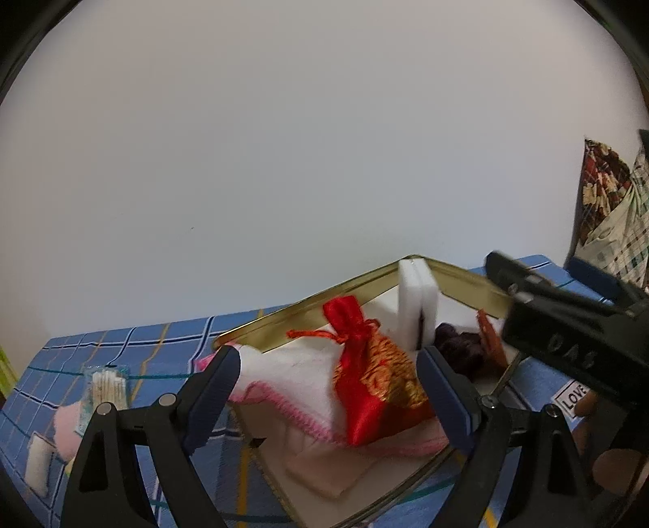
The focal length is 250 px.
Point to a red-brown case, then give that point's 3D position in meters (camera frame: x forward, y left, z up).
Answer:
(488, 336), at (0.182, -0.142, -0.051)

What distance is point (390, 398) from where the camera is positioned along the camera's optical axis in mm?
118

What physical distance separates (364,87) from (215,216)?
252mm

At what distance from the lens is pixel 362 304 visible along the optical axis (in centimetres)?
29.8

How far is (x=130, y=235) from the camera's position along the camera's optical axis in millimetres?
270

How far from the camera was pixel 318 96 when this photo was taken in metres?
0.243

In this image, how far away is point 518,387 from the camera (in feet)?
0.524

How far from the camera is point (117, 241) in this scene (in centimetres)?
26.8

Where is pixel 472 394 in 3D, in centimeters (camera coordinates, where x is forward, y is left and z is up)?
(6.9, -5.1, -4.1)

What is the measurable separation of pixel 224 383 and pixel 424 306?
155 millimetres

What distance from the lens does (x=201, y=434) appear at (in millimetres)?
63

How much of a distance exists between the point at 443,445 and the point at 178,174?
1.243ft

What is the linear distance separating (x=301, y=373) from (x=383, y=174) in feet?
0.839

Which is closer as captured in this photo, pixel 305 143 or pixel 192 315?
pixel 305 143

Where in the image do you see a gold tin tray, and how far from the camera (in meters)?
[457,280], 0.282 meters

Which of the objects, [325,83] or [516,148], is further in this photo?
[516,148]

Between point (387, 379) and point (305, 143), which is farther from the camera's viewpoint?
point (305, 143)

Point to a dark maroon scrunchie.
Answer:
(457, 349)

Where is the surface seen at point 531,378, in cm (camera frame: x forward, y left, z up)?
(16.2, -19.3, -9.5)

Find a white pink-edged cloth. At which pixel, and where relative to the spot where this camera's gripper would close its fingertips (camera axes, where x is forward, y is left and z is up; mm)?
(292, 377), offset (23, 23, -30)

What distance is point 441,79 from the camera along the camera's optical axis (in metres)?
0.240
